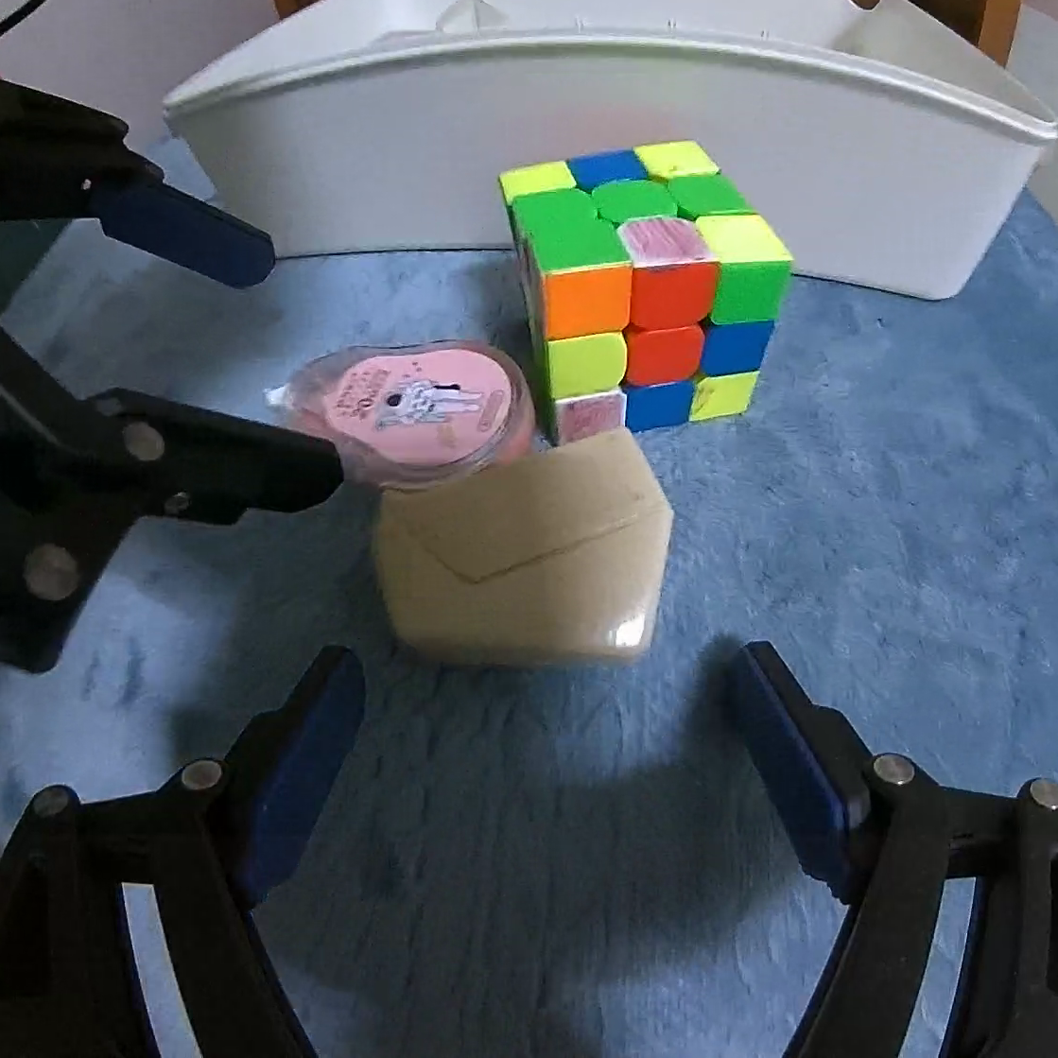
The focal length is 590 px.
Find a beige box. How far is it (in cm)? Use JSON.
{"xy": [538, 561], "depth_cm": 10.7}
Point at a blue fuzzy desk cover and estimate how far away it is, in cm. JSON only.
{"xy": [953, 505], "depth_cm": 12.8}
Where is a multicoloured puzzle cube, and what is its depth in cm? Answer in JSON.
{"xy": [653, 274], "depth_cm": 10.5}
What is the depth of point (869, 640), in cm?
11.4
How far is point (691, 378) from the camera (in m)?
0.133
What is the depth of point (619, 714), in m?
0.112
